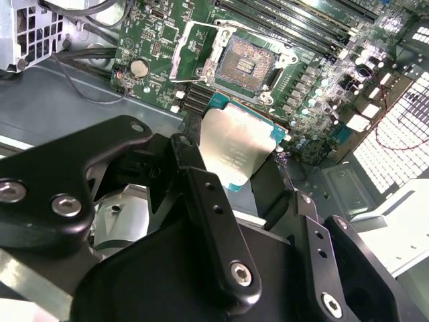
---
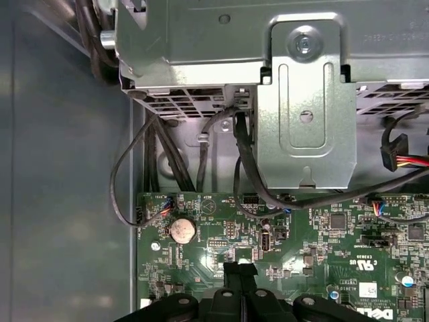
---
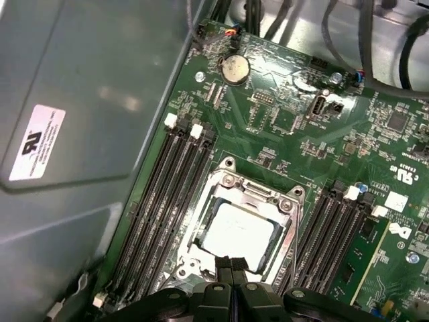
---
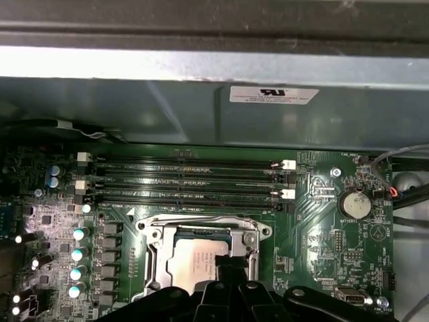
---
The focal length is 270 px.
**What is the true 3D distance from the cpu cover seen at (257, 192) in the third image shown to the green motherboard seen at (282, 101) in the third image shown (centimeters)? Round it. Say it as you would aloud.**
Seven centimetres

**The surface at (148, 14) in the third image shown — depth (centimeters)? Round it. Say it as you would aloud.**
Fourteen centimetres

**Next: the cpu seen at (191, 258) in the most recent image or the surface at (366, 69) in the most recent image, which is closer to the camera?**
The surface at (366, 69) in the most recent image

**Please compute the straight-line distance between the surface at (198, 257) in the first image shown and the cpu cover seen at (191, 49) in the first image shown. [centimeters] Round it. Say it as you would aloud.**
Twenty-seven centimetres

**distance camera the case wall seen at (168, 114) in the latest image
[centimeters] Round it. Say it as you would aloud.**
Thirteen centimetres

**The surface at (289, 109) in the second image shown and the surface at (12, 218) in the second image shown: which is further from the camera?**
The surface at (289, 109) in the second image shown

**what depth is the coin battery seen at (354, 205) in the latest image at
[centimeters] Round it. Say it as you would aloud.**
Nineteen centimetres

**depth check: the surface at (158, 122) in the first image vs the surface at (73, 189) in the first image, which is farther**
The surface at (158, 122) in the first image

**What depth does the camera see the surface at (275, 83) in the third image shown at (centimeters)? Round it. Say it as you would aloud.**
Twenty centimetres

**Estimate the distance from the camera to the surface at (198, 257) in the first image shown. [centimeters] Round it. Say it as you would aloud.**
Seven centimetres

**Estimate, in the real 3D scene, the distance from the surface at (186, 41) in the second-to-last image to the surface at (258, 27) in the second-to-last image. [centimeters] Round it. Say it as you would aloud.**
Six centimetres

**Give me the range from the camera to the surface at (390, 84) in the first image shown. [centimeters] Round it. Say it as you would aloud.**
Thirty centimetres

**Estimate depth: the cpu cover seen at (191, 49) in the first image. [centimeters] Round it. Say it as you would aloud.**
Thirty centimetres

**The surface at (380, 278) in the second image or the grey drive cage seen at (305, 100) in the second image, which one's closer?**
The grey drive cage seen at (305, 100) in the second image

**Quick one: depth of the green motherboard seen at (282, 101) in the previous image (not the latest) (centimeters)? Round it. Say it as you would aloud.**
Twenty centimetres

